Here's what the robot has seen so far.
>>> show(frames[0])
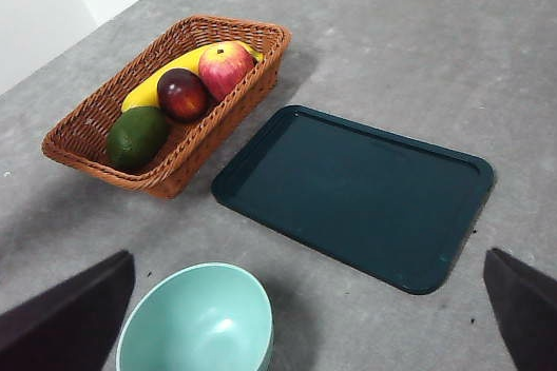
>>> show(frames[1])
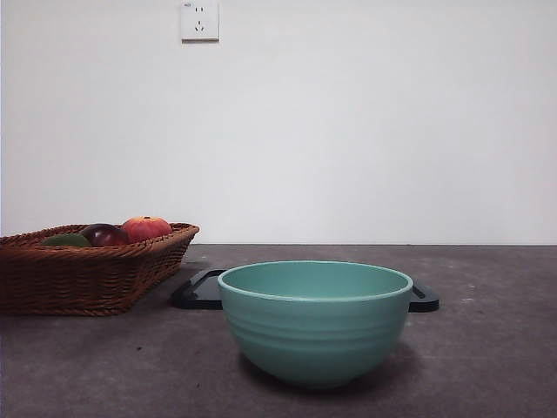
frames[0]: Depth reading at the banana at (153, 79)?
61.8 cm from the camera.
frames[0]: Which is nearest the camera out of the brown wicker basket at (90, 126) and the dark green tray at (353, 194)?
The dark green tray is nearer.
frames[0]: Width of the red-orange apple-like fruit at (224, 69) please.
I'd put it at 6.9 cm.
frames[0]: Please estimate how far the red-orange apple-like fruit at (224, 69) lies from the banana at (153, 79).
They're about 11.2 cm apart.
